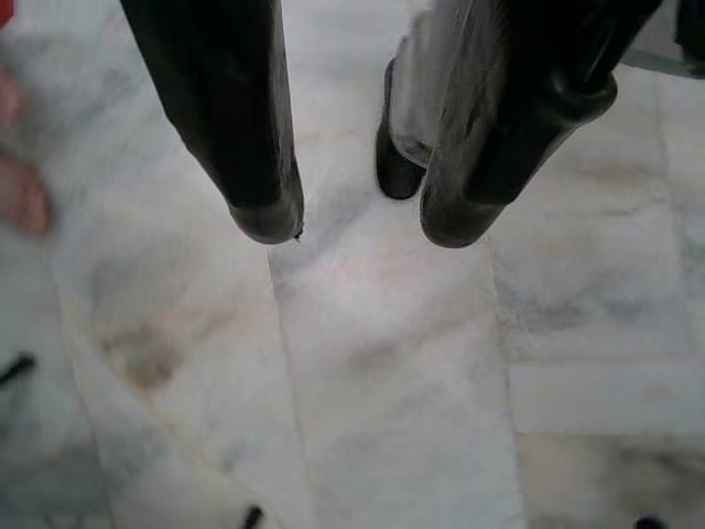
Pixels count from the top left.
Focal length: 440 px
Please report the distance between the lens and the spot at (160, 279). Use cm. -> 62.9 cm.
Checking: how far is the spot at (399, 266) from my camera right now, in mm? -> 617 mm.
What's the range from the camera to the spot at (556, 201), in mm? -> 611 mm.
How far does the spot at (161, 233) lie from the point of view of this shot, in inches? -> 24.4 in.
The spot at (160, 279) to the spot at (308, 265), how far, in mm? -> 216 mm.
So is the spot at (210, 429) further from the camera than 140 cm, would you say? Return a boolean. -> False
